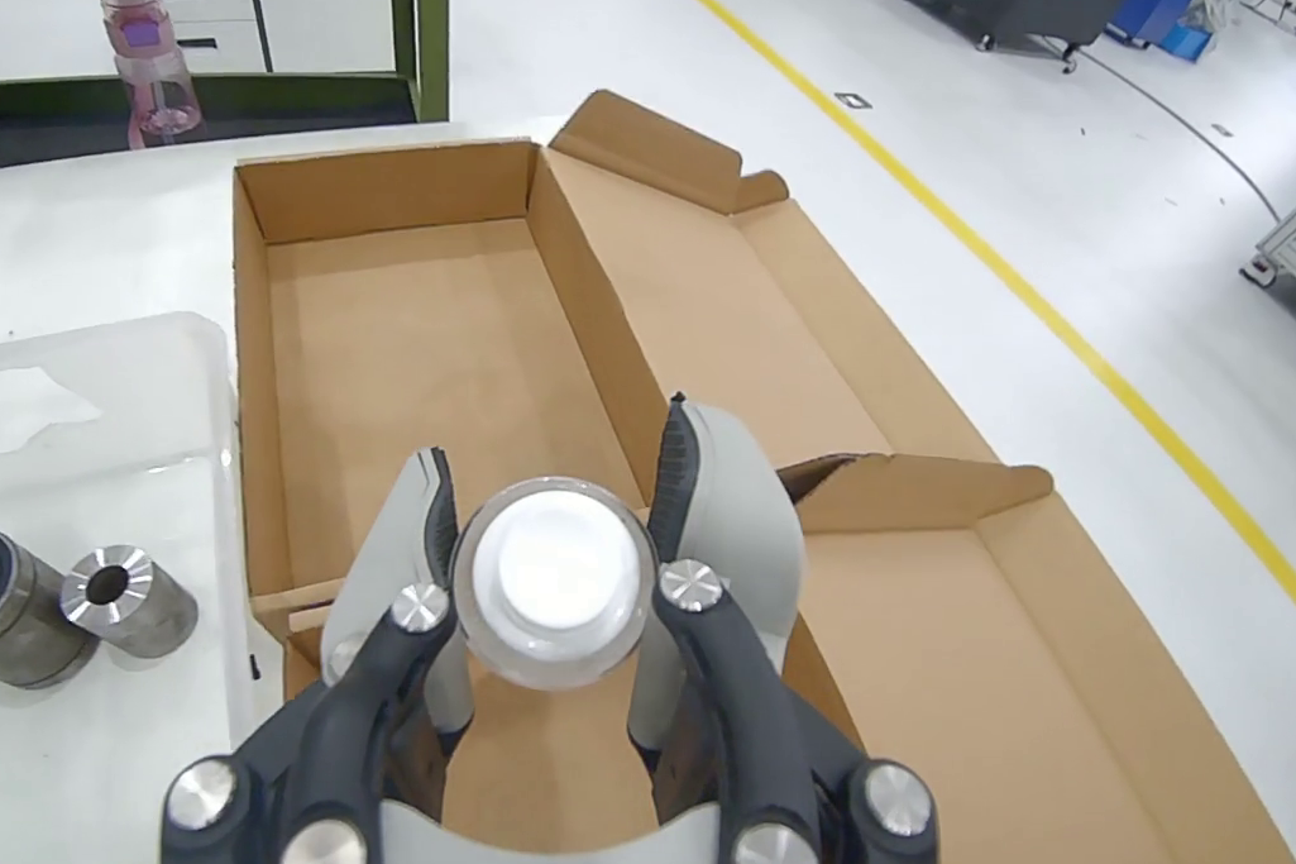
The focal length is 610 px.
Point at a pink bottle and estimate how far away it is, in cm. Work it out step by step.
Pixel: (151, 61)
Endpoints: (119, 71), (184, 58)
Size in the image = sqrt((184 - 119)^2 + (71 - 58)^2) = 66 px
Physical size ≈ 7.3 cm
Distance from the camera = focal length * physical size / size in the image = 610 * 7.3 / 66 = 67.5 cm
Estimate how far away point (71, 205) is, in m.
0.461
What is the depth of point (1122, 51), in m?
3.306
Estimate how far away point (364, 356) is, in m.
0.403
